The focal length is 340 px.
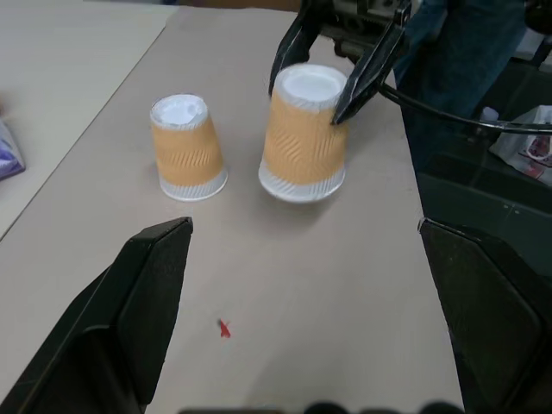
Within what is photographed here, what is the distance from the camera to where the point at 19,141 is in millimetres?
387

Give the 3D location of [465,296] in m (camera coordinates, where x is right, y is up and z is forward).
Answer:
(0.045, -0.020, 0.079)

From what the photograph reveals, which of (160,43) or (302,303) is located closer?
(302,303)

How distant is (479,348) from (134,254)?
78mm

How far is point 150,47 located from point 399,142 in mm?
420

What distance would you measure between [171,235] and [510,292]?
7.5 cm

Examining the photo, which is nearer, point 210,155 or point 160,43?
point 210,155

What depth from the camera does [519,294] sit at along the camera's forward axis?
6.3 cm

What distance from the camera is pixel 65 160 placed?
0.368 m

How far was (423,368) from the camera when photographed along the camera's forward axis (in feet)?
0.773

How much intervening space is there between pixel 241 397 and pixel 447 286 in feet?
0.606

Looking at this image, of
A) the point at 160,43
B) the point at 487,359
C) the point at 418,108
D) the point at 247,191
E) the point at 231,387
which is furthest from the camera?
the point at 160,43

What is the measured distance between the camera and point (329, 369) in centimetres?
23.5

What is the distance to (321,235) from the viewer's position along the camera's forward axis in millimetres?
310

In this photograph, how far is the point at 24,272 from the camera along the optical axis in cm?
28.0

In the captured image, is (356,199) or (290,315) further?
(356,199)

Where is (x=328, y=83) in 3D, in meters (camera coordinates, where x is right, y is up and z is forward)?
(0.036, 0.087, 0.232)

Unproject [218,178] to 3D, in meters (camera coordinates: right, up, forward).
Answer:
(-0.056, 0.032, 0.336)

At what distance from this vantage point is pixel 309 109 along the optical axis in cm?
22.1

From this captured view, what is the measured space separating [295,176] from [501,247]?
19.0 cm

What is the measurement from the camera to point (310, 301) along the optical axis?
0.268m

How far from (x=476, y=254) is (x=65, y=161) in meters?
0.405

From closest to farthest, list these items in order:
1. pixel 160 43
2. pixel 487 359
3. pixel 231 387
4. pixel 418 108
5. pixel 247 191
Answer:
pixel 487 359 < pixel 231 387 < pixel 418 108 < pixel 247 191 < pixel 160 43
